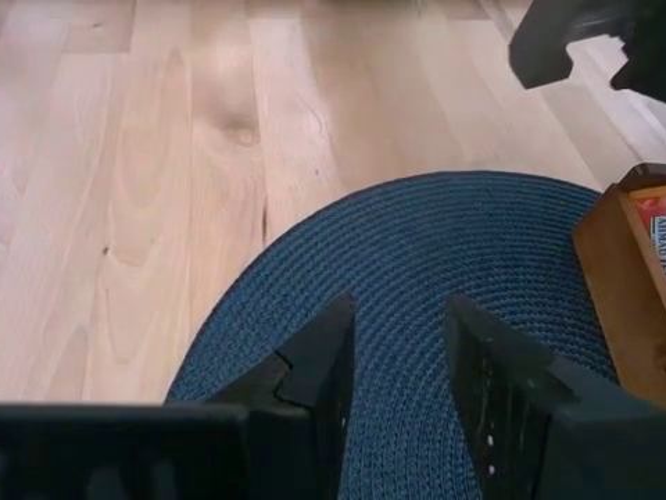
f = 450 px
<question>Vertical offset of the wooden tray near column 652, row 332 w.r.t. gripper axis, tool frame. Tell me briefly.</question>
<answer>About 56 mm down.</answer>
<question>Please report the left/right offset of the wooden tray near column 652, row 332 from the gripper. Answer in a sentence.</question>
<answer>It comes to 127 mm to the right.</answer>
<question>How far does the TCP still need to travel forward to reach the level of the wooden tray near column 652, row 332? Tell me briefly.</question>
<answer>89 mm forward.</answer>
